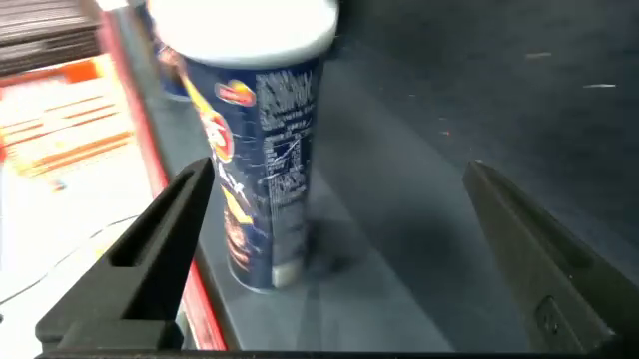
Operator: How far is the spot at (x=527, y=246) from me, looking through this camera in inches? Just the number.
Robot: 3.4
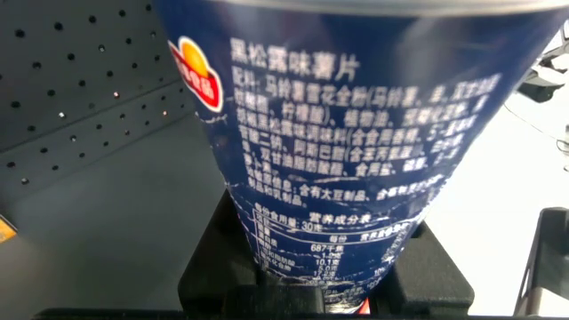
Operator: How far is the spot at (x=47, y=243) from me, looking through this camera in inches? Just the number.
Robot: 9.1
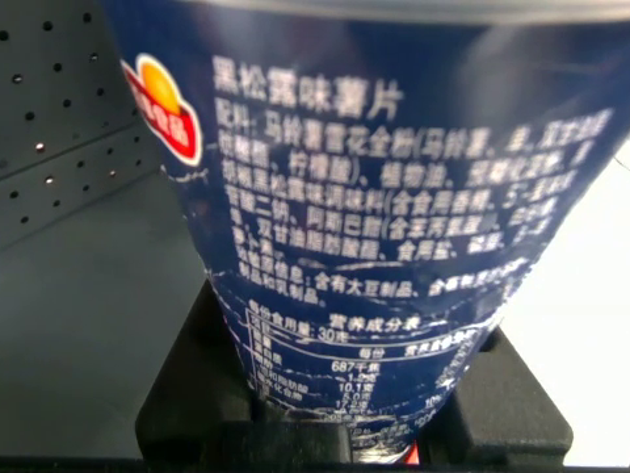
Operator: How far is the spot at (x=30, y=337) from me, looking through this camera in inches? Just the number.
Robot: 9.6
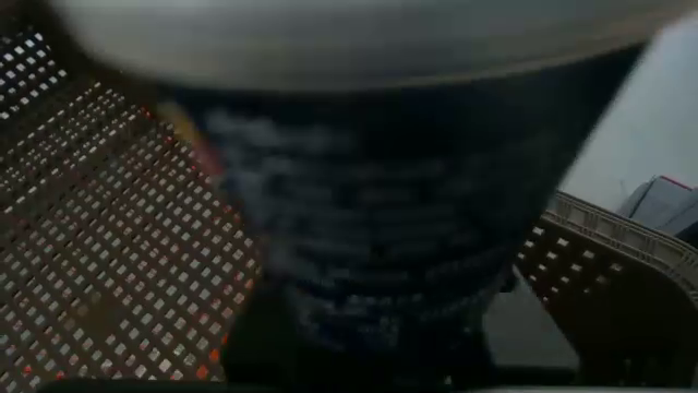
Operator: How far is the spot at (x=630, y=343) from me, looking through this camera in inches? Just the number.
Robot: 6.7
